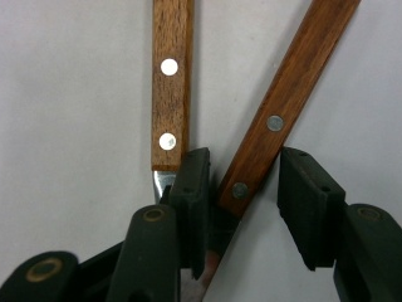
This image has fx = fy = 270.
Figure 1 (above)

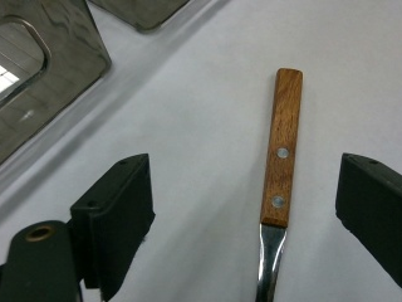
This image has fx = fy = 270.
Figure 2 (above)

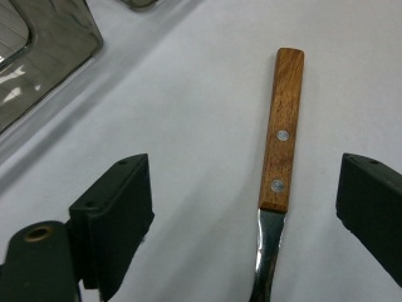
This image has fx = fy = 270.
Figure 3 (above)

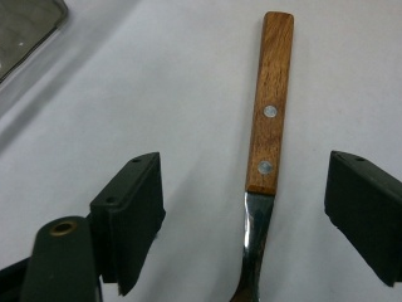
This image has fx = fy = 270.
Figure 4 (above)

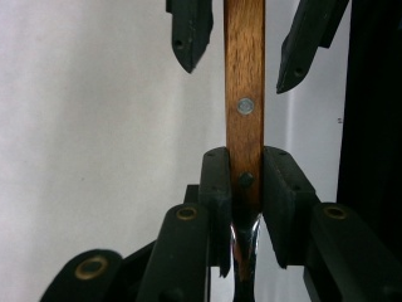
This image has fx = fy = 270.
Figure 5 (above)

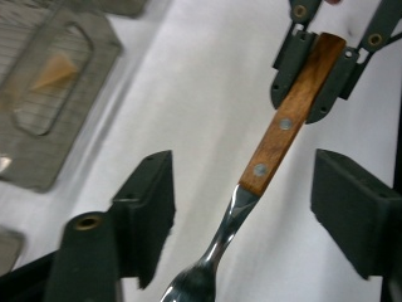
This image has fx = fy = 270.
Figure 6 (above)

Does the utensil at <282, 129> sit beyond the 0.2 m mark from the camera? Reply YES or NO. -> NO
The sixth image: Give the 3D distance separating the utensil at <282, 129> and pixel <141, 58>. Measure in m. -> 0.182 m
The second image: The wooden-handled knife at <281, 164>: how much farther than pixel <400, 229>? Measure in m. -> 0.071 m
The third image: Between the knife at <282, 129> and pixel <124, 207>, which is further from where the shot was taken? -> the knife at <282, 129>
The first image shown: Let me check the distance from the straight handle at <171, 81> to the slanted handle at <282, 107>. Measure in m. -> 0.036 m
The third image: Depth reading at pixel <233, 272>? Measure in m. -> 0.120 m
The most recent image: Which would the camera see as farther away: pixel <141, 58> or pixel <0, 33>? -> pixel <0, 33>
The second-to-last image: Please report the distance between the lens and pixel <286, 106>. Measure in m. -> 0.149 m
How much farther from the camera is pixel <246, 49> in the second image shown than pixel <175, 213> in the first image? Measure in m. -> 0.120 m
